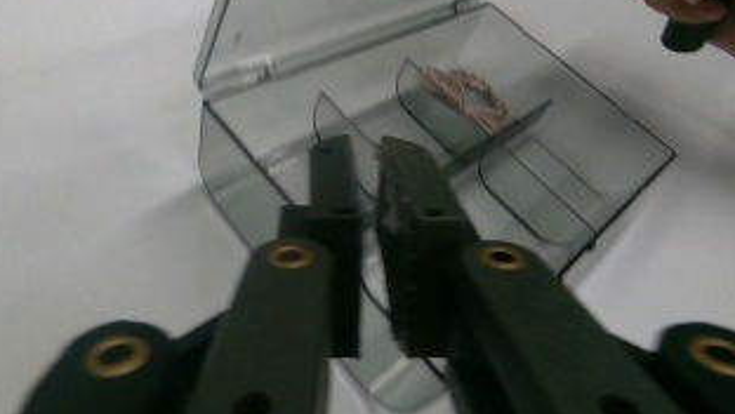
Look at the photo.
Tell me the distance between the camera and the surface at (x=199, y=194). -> It's 20.4 cm away.
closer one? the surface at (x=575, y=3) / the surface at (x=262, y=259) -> the surface at (x=262, y=259)
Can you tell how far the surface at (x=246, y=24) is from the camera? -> Depth: 17.0 cm.
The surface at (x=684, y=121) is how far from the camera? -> The surface at (x=684, y=121) sits about 37.1 cm away.
